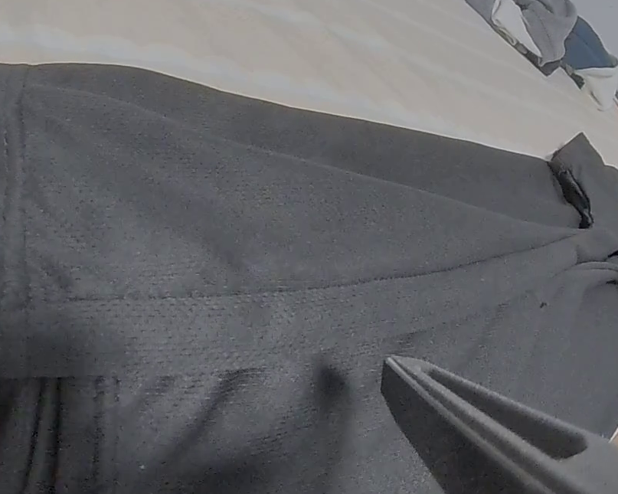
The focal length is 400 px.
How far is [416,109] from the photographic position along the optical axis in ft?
0.879

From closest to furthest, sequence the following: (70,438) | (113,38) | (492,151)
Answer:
(70,438), (113,38), (492,151)

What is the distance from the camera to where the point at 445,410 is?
0.276ft

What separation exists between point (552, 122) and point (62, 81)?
559 mm

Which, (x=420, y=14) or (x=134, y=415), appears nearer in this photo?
(x=134, y=415)

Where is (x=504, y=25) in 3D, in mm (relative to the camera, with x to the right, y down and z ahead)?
(343, -342, 586)

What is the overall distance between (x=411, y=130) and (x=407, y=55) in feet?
0.397

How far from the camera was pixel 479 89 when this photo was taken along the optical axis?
1.204ft

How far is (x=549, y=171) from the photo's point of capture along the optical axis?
1.146ft

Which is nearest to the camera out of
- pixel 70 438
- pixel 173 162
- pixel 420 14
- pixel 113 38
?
pixel 70 438

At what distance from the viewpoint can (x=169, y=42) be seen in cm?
16.7

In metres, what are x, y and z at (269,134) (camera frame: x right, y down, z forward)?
(-0.015, -0.045, 0.157)

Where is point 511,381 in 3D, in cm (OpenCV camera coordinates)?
(9.4, 6.3, 18.0)

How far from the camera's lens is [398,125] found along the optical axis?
22.4cm

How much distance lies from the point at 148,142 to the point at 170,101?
0.028 meters

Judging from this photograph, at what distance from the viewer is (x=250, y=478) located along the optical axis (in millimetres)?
104

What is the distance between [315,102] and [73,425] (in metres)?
0.184

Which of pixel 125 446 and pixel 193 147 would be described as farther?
pixel 193 147

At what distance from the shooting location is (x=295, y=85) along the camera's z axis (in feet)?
0.667

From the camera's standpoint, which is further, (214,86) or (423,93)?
(423,93)

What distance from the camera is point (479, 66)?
41.3cm

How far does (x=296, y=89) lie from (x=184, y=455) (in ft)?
0.579

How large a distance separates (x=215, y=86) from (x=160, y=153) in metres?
0.072
